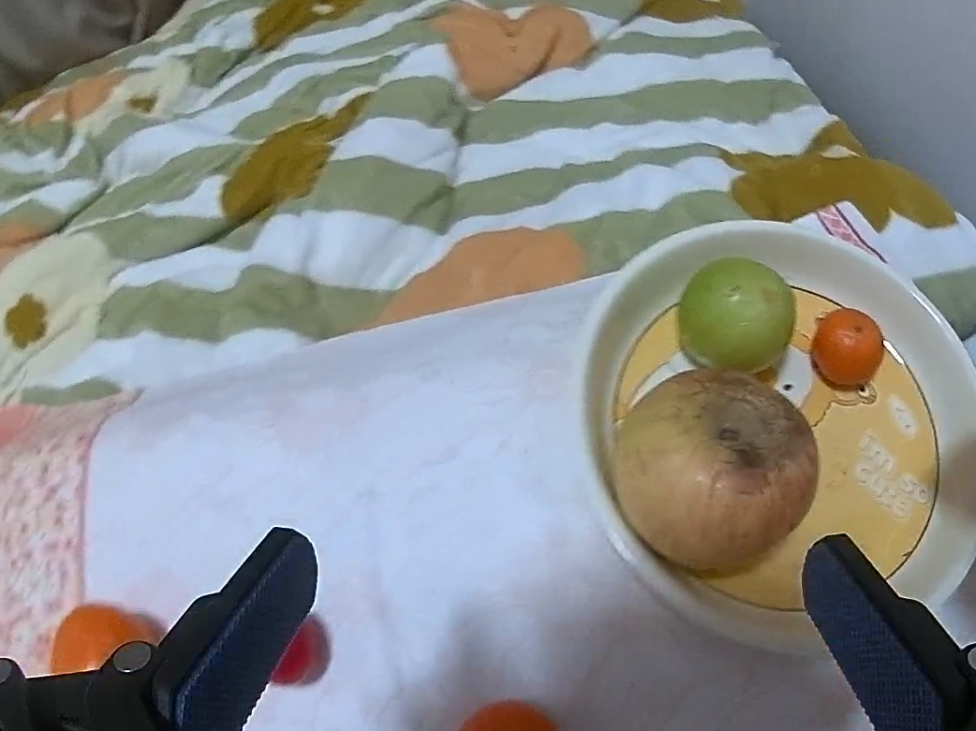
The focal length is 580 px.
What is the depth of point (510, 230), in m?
0.520
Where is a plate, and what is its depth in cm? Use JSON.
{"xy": [907, 459], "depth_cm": 23.9}
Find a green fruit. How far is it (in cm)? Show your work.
Location: (735, 314)
Edge pixels: (678, 305), (794, 321)
Size in pixels = √((794 - 678)² + (321 - 305)²) = 117 px
Actual size ≈ 5.0 cm
Depth = focal length × actual size / size in pixels = 580 × 5.0 / 117 = 24.8 cm
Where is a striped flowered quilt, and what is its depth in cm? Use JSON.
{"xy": [309, 163], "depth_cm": 55.6}
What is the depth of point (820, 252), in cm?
27.0
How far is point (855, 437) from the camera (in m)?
0.245
